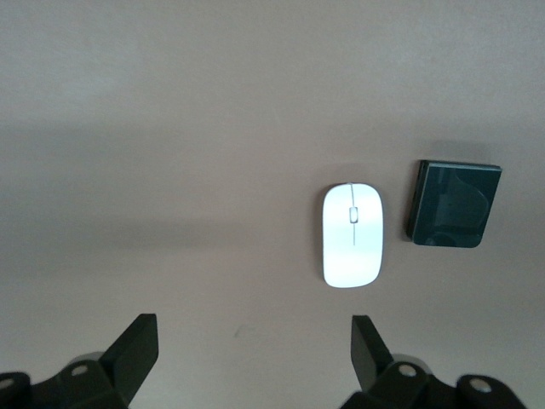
pixel (484, 58) z-depth: 285 millimeters
Euclidean pixel (484, 58)–pixel (451, 133): 67 millimeters
pixel (134, 35) depth estimate: 276 millimeters
pixel (512, 169) depth from viewpoint: 317 millimeters
dist pixel (134, 35) to pixel (240, 160): 137 millimeters
pixel (240, 160) z distance from camera: 311 millimeters
pixel (3, 130) distance from lens: 299 millimeters
